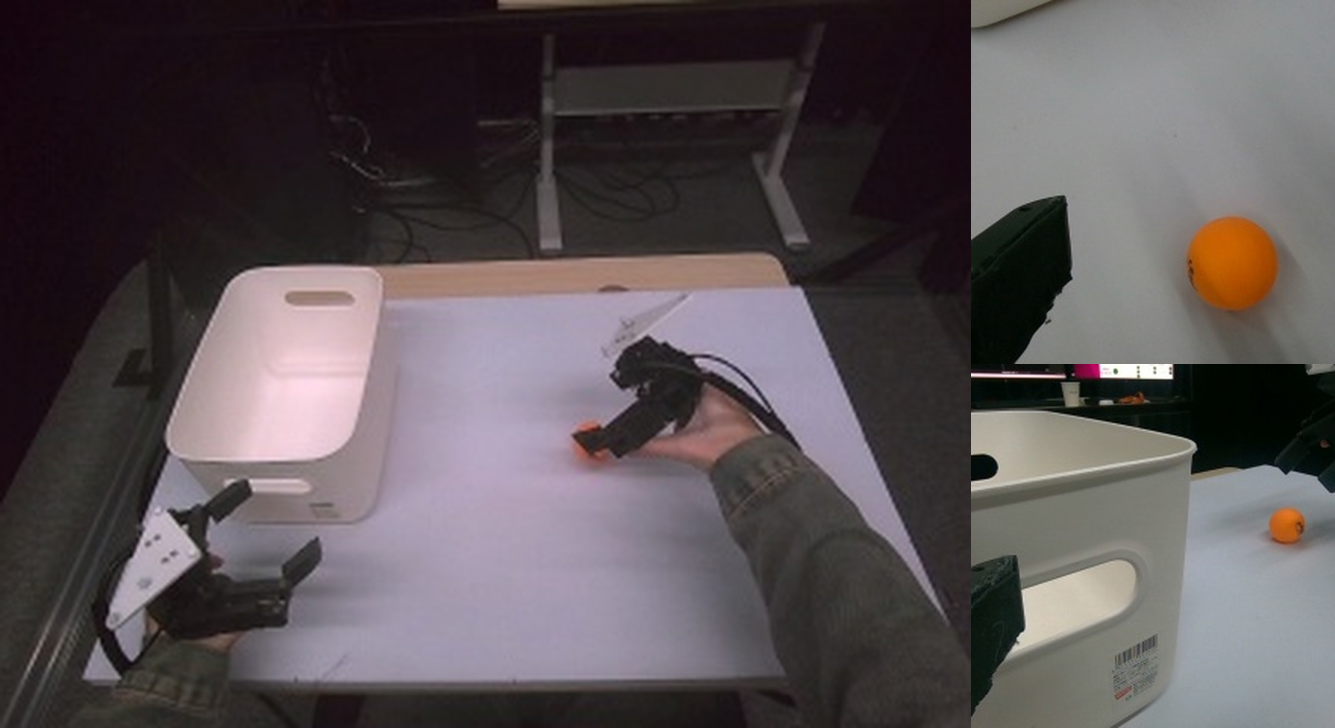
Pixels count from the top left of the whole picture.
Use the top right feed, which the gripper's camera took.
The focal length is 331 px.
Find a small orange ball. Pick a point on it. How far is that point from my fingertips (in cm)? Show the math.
Where the fingertips would meet: at (1222, 201), depth ≈ 11.2 cm
Small orange ball: at (1232, 264), depth ≈ 12.9 cm
Forward = object depth - fingertip depth = 12.9 - 11.2 = 1.7 cm
Right of the fingertips ≈ 0.5 cm
Down from the fingertips ≈ 2.6 cm
Straight-line distance = √(forward² + right² + down²) = √(1.7² + 0.5² + 2.6²) = 3.1 cm
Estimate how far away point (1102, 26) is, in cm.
24.0
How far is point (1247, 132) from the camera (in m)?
0.195
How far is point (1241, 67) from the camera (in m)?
0.216
